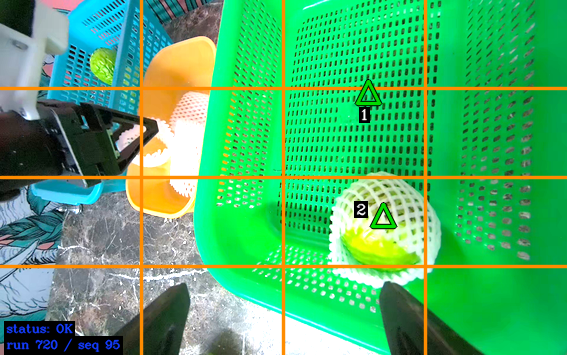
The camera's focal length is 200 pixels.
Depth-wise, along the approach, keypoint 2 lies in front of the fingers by 2.2 in.
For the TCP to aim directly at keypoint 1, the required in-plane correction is 4.0 in to the right and 2.8 in up.
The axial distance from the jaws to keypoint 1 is 7.6 in.
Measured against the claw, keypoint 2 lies right.
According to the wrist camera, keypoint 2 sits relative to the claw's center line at 0.2 in up.
